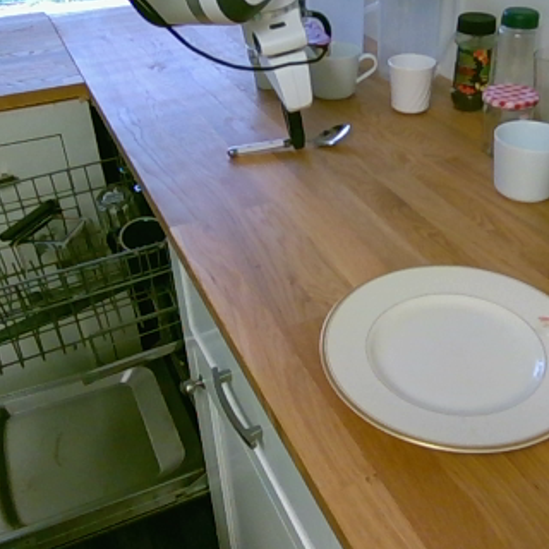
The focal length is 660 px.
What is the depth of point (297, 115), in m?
0.99
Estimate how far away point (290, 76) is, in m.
0.87
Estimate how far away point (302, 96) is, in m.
0.89
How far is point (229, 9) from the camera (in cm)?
78.7
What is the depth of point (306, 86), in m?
0.89
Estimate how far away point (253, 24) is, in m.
0.88
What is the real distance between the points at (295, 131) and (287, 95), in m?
0.13
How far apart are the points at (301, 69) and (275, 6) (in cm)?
9.1
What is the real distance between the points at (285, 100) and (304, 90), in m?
0.03
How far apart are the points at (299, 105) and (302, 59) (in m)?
0.06
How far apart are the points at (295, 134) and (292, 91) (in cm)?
13.3
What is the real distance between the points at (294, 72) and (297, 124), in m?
0.13
